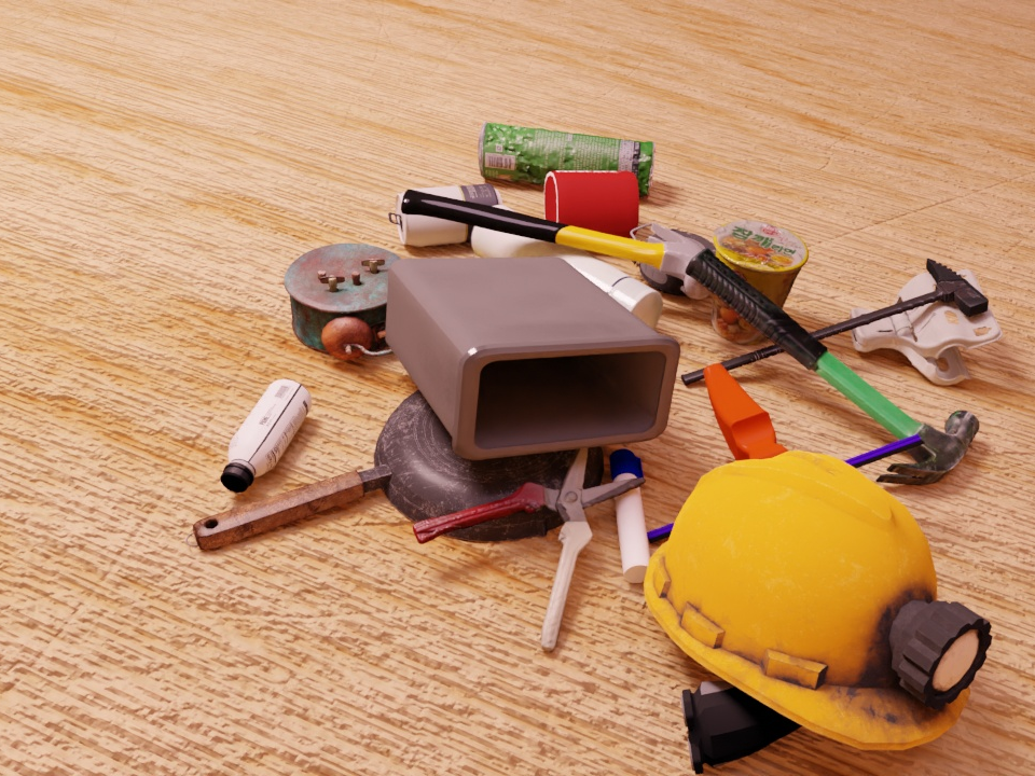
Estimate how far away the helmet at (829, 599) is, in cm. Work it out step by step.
Edges: (678, 513), (967, 693)
Physical size across the view ~ 24.2 cm
Size in the image = sqrt((967 - 678)**2 + (693 - 513)**2) = 340 px
Focal length ~ 990 px
Distance from the camera = focal length * physical size / size in the image = 990 * 24.2 / 340 = 70.5 cm
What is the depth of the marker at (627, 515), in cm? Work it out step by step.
Edges: (623, 448), (638, 583)
Physical size across the view ~ 11.5 cm
Size in the image = sqrt((638 - 623)**2 + (583 - 448)**2) = 136 px
Distance from the camera = focal length * physical size / size in the image = 990 * 11.5 / 136 = 83.7 cm
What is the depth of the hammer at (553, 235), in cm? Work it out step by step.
Edges: (399, 200), (708, 290)
Physical size across the view ~ 33.5 cm
Size in the image = sqrt((708 - 399)**2 + (290 - 200)**2) = 322 px
Distance from the camera = focal length * physical size / size in the image = 990 * 33.5 / 322 = 103.0 cm
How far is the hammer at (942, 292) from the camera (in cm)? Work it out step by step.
Edges: (681, 375), (988, 300)
Physical size across the view ~ 32.7 cm
Size in the image = sqrt((988 - 681)**2 + (375 - 300)**2) = 316 px
Distance from the camera = focal length * physical size / size in the image = 990 * 32.7 / 316 = 102.4 cm
